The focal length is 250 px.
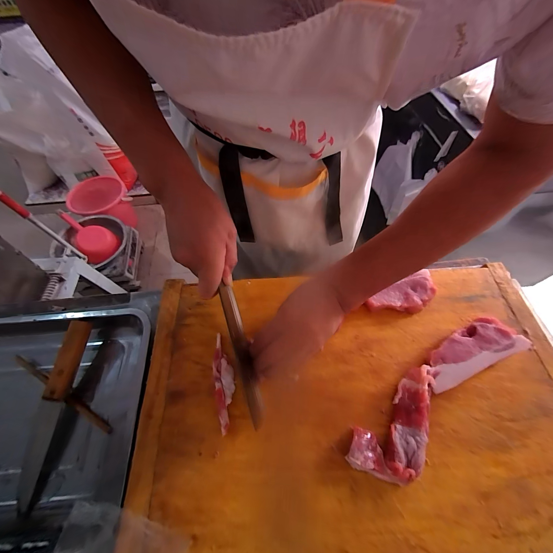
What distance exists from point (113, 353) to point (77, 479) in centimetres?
15.8

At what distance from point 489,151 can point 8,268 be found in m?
1.085

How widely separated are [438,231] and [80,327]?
508mm

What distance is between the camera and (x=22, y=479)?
1.021 ft

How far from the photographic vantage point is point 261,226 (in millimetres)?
451

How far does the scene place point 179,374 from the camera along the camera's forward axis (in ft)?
1.130

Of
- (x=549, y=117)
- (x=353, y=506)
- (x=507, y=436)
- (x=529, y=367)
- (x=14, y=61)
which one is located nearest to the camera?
(x=549, y=117)

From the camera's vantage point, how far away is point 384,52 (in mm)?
146

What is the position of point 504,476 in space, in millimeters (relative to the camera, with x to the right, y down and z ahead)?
(266, 234, 289)

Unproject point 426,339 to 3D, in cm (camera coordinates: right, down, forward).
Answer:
(22.2, 9.4, 36.6)

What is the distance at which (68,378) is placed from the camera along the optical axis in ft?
1.146

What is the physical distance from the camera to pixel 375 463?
0.287m

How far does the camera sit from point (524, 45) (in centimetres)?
16.7

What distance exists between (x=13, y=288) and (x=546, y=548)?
1173mm

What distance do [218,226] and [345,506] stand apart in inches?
13.55

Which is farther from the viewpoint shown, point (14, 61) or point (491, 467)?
point (14, 61)

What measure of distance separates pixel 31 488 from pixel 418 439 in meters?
0.475

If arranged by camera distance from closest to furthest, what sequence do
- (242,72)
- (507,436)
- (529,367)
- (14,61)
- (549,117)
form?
(242,72)
(549,117)
(507,436)
(529,367)
(14,61)

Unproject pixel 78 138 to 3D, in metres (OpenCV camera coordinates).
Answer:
(-1.269, -0.881, 1.581)

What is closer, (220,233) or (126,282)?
(220,233)

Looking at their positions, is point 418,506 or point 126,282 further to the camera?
point 126,282

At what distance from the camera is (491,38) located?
162 millimetres

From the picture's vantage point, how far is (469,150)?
0.882ft
